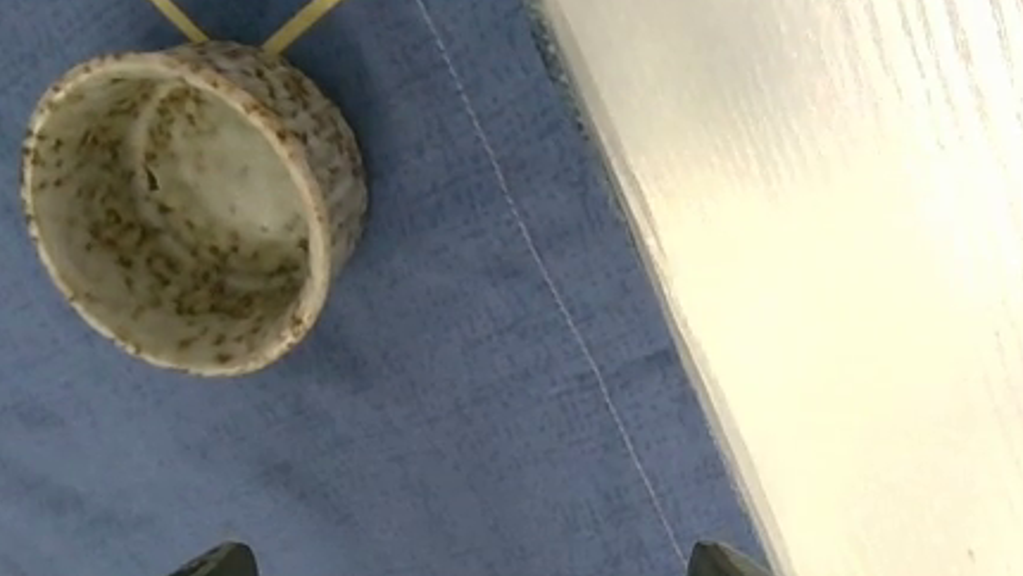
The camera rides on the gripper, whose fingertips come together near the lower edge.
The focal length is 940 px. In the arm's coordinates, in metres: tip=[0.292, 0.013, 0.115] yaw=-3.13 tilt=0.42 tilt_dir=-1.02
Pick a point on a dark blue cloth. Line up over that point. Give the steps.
Dark blue cloth: at (474, 481)
Spot straight below the gripper: (561, 321)
Error right in the picture ≈ -0.023 m
Error up in the picture ≈ -0.053 m
Picture right, in the arm's axes = (cos(yaw), sin(yaw)) = (cos(-3.13), sin(-3.13)) = (-1.000, -0.012)
Picture up, in the arm's axes = (-sin(yaw), cos(yaw)) = (0.012, -1.000)
Move = error right × picture right + error up × picture up = -0.023 × (-1.000, -0.012) + (-0.053) × (0.012, -1.000) = (0.022, 0.053) m
Goal = tip + move = (0.292, 0.013) + (0.022, 0.053) = (0.314, 0.066) m
Distance to move = √(0.022² + 0.053²) = 0.057 m
Lined up to begin with (within 0.02 m)? 0.057 ≥ 0.02, so no
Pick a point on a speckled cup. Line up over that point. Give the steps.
Speckled cup: at (193, 177)
Spot straight below the gripper: (561, 321)
Error right in the picture ≈ -0.093 m
Error up in the picture ≈ 0.031 m
Picture right, in the arm's axes = (cos(yaw), sin(yaw)) = (cos(-3.13), sin(-3.13)) = (-1.000, -0.012)
Picture up, in the arm's axes = (-sin(yaw), cos(yaw)) = (0.012, -1.000)
Move = error right × picture right + error up × picture up = -0.093 × (-1.000, -0.012) + 0.031 × (0.012, -1.000) = (0.093, -0.030) m
Goal = tip + move = (0.292, 0.013) + (0.093, -0.030) = (0.385, -0.017) m
Distance to move = √(0.093² + (-0.030)²) = 0.098 m
Lined up to begin with (within 0.02 m)? 0.098 ≥ 0.02, so no
